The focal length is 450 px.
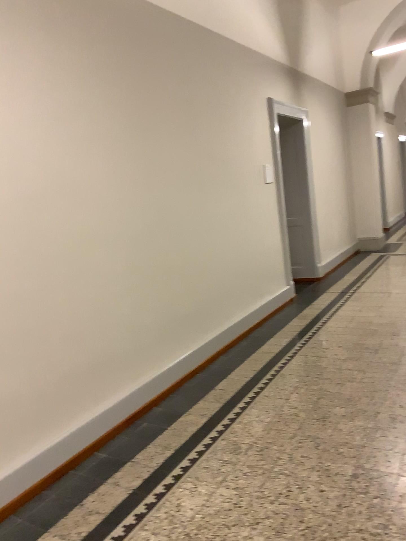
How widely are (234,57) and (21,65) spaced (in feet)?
9.08

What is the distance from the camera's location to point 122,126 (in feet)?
10.3

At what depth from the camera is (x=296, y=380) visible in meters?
3.42

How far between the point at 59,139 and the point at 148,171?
832 mm

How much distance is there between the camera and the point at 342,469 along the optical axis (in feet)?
7.58

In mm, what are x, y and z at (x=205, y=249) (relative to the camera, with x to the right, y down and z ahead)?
(28, -137, 4031)

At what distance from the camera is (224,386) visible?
3473 mm

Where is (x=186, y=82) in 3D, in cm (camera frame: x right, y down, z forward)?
(-14, -156, 384)

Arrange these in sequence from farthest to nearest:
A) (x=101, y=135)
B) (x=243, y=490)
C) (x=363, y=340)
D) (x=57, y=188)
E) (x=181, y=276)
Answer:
(x=363, y=340), (x=181, y=276), (x=101, y=135), (x=57, y=188), (x=243, y=490)

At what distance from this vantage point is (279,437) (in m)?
2.68

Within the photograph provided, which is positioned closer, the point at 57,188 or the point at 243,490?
the point at 243,490

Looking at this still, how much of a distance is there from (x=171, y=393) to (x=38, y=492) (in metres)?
1.26

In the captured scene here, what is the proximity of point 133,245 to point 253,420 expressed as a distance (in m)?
1.45

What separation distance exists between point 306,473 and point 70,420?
138cm

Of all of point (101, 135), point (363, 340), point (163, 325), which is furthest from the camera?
point (363, 340)

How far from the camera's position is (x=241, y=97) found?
4.73m

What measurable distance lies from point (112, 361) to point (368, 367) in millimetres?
1948

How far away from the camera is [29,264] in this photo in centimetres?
247

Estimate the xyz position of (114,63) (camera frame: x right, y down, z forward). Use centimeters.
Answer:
(-60, -139, 309)

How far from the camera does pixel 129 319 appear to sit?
315cm

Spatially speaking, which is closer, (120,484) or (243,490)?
(243,490)

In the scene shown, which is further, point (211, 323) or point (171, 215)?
point (211, 323)

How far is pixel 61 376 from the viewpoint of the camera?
263cm
